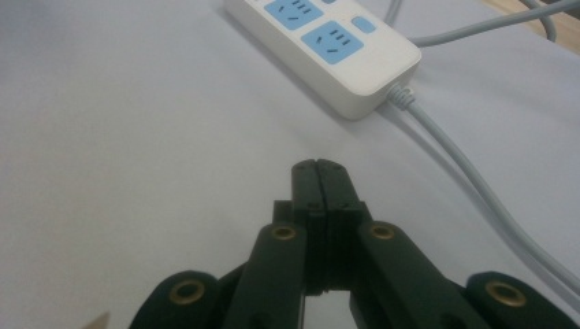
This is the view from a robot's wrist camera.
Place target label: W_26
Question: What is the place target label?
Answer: The place target label is W_26.

Question: how far the point at (468, 198) from the strip at (328, 47)
Tell me briefly.
Answer: Best guess: 13.8 centimetres.

Question: How far away does the strip at (328, 47) sit from the point where this was shot? Tell me briefly.
Answer: Estimated at 20.8 centimetres.

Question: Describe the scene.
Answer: A dark gripper with closed jaws points over a pale, smooth surface. Ahead of it lies a power strip, partly cut off by the top edge of the photo, with a cable running off to the right.

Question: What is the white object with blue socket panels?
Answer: It is a power strip.

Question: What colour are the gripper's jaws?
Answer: The gripper's jaws are black.

Question: Estimate the distance that separates the point at (415, 248) and the point at (515, 273). Tell me briefly.
Answer: About 15.8 centimetres, straight-line.

